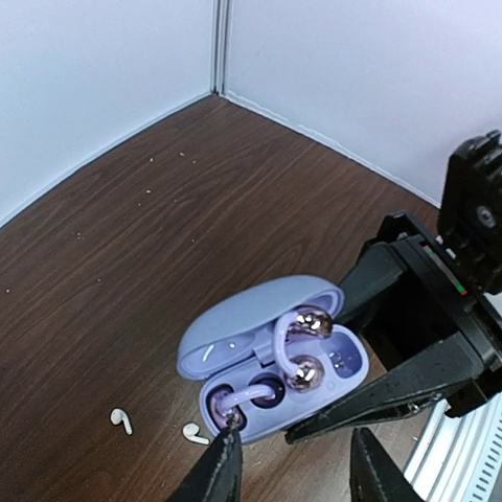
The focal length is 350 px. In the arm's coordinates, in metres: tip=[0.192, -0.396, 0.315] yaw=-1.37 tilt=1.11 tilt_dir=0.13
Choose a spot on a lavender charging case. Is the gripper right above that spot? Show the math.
Lavender charging case: at (226, 345)
Spot straight below the gripper: (255, 486)
Error right in the image ≈ -0.023 m
Error up in the image ≈ 0.032 m
Image right, in the arm's axes = (cos(yaw), sin(yaw)) = (cos(-1.37), sin(-1.37)) = (0.199, -0.980)
Image up, in the arm's axes = (-sin(yaw), cos(yaw)) = (0.980, 0.199)
Move = error right · image right + error up · image up = -0.023 · (0.199, -0.980) + 0.032 · (0.980, 0.199) = (0.027, 0.029) m
Goal = tip + move = (0.192, -0.396) + (0.027, 0.029) = (0.219, -0.367) m
Length of the move = √(0.027² + 0.029²) = 0.040 m
Lined up (within 0.02 m)? 0.040 ≥ 0.02, so no
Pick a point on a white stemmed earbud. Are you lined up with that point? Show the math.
White stemmed earbud: at (119, 417)
Spot straight below the gripper: (255, 486)
Error right in the image ≈ -0.157 m
Error up in the image ≈ 0.059 m
Image right, in the arm's axes = (cos(yaw), sin(yaw)) = (cos(-1.37), sin(-1.37)) = (0.199, -0.980)
Image up, in the arm's axes = (-sin(yaw), cos(yaw)) = (0.980, 0.199)
Move = error right · image right + error up · image up = -0.157 · (0.199, -0.980) + 0.059 · (0.980, 0.199) = (0.027, 0.166) m
Goal = tip + move = (0.192, -0.396) + (0.027, 0.166) = (0.219, -0.230) m
Length of the move = √(0.027² + 0.166²) = 0.168 m
Lined up (within 0.02 m)? 0.168 ≥ 0.02, so no
